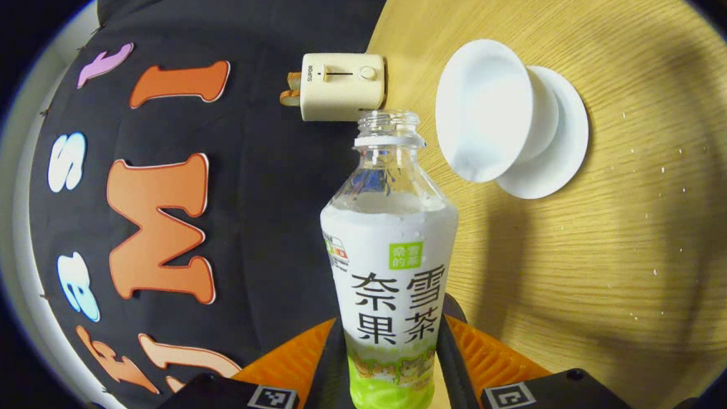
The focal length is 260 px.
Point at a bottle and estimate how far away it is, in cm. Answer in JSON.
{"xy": [389, 216], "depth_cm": 8.7}
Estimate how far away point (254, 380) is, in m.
0.072
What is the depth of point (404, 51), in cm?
37.1
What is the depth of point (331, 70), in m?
0.404
